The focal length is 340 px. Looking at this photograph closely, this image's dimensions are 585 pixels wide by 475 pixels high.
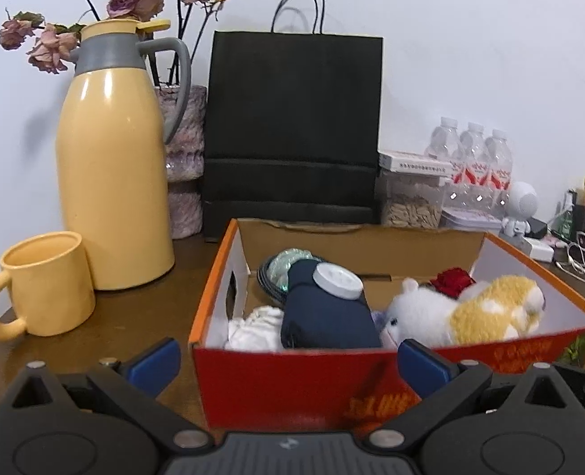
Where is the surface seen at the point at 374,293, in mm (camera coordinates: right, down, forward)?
(93, 63, 368)

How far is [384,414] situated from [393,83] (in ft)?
1.799

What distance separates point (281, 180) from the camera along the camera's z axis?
1.588 ft

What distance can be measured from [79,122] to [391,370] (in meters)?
0.359

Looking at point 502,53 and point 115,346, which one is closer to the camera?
point 115,346

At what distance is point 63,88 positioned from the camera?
502mm

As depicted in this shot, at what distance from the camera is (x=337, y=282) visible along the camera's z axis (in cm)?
25.2

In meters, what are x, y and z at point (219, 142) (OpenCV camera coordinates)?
(-0.106, -0.140, 0.465)

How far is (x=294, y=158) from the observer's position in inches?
18.74

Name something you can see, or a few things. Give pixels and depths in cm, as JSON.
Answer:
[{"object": "red flower", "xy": [453, 280], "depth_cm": 33.8}, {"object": "black paper bag", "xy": [294, 128], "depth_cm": 46.3}, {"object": "yellow mug", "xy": [45, 284], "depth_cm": 23.7}, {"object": "brown tabletop", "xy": [119, 334], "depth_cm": 27.0}, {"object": "white-and-yellow plush toy", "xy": [464, 311], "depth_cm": 21.0}, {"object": "navy pouch", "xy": [325, 316], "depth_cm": 21.6}]

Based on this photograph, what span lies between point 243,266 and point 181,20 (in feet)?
1.115

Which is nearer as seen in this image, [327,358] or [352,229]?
[327,358]

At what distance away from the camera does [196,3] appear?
18.58 inches

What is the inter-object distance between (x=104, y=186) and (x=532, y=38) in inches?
33.68

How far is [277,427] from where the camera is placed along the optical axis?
0.598 feet

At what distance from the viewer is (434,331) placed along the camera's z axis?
0.215 meters

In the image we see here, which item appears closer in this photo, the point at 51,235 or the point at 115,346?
the point at 115,346

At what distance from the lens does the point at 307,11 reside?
495 mm
